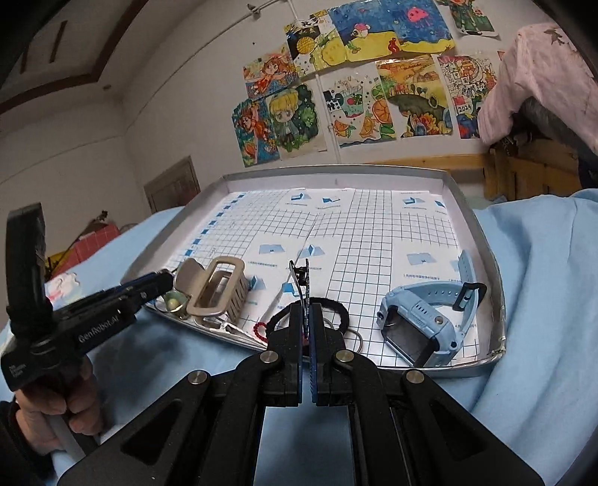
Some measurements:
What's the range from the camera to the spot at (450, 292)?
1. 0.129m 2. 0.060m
1

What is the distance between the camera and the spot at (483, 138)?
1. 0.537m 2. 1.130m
1

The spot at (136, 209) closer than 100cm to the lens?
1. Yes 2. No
2

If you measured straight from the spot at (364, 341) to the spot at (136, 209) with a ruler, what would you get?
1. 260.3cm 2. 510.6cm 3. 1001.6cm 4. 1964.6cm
1

